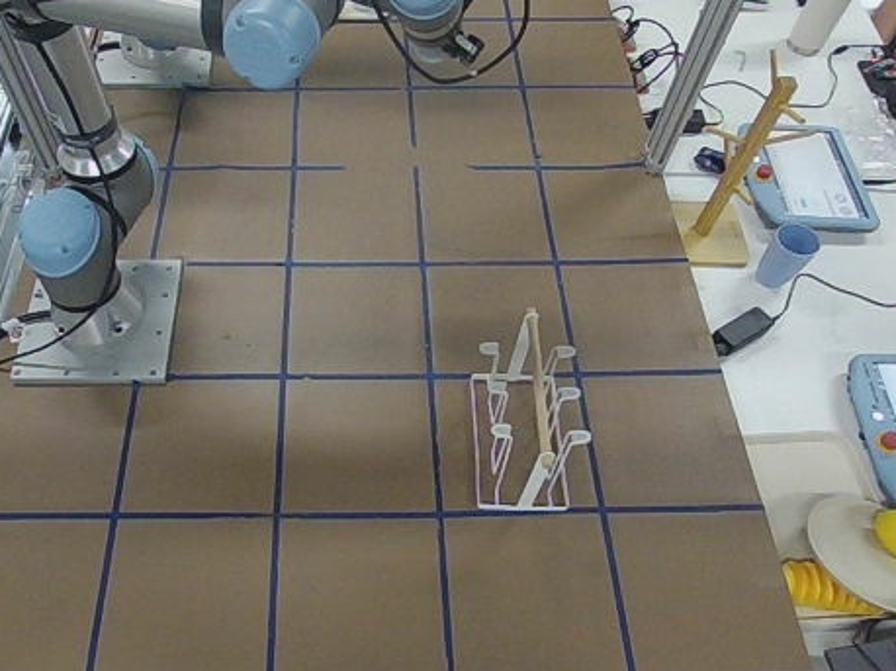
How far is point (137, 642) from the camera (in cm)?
97.5
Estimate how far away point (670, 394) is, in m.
1.157
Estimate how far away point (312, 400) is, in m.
1.158
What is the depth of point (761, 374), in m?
1.266
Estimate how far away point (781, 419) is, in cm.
122.1
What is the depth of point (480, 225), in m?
1.343
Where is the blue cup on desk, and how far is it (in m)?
(793, 245), 1.308 m
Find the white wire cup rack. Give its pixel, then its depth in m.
(523, 443), 1.115 m
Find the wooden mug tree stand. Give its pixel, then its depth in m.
(713, 229), 1.410 m
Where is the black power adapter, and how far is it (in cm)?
(756, 321), 130.4 cm
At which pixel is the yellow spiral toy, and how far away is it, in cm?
(808, 585), 104.2 cm
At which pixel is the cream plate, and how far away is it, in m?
(844, 536), 1.088 m
